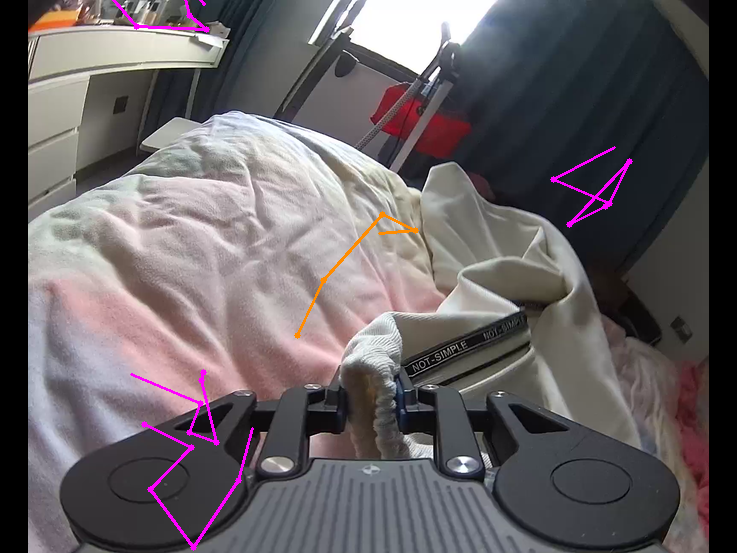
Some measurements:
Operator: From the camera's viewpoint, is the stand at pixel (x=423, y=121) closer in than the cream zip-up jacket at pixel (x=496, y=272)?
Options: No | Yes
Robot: No
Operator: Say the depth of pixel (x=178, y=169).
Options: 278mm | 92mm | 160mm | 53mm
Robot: 278mm
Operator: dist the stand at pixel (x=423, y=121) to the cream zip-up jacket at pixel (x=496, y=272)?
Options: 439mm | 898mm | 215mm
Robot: 898mm
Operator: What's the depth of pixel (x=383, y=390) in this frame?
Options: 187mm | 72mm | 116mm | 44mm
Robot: 116mm
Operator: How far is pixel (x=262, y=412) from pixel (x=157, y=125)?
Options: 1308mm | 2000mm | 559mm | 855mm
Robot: 2000mm
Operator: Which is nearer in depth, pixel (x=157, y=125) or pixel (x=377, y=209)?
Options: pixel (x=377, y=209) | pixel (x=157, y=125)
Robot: pixel (x=377, y=209)
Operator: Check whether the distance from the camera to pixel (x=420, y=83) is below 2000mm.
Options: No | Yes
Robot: Yes
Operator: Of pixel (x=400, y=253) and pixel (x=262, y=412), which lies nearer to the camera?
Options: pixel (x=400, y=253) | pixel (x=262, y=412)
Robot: pixel (x=262, y=412)
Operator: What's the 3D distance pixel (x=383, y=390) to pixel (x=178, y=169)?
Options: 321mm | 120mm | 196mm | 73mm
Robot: 321mm
